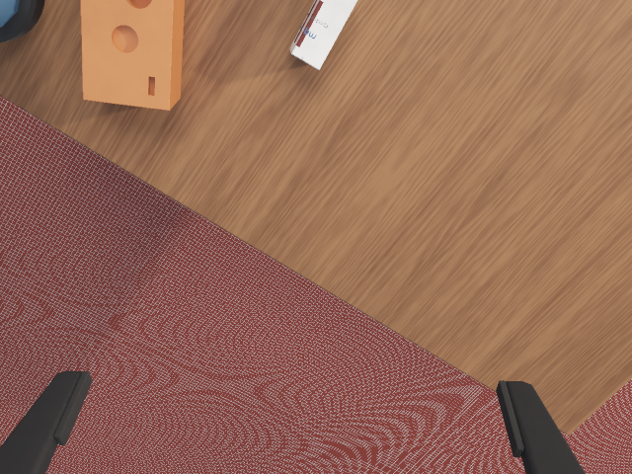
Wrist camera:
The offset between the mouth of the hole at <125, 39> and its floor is 0.5cm.
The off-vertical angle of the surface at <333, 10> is 90°.
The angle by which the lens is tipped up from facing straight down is 24°.
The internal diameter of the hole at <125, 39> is 1.9cm.
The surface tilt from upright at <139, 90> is 90°.
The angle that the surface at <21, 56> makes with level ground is 0°.
